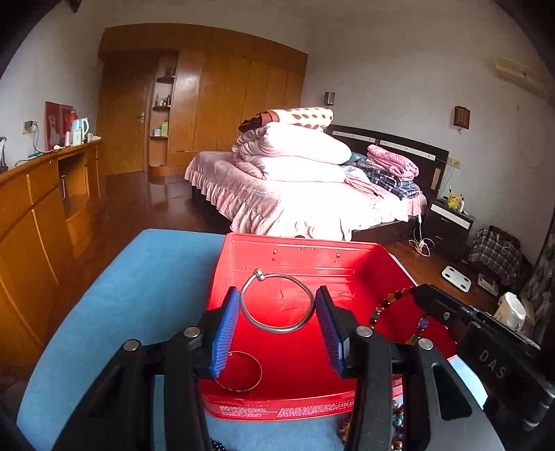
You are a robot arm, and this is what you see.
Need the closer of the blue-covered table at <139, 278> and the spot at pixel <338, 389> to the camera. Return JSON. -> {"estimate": "spot at pixel <338, 389>"}
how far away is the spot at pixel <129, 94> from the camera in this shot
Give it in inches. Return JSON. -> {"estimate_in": 87.1}
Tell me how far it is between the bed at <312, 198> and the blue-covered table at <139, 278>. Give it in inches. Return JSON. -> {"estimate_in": 34.3}
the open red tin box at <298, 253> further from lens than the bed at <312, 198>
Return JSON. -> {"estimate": false}
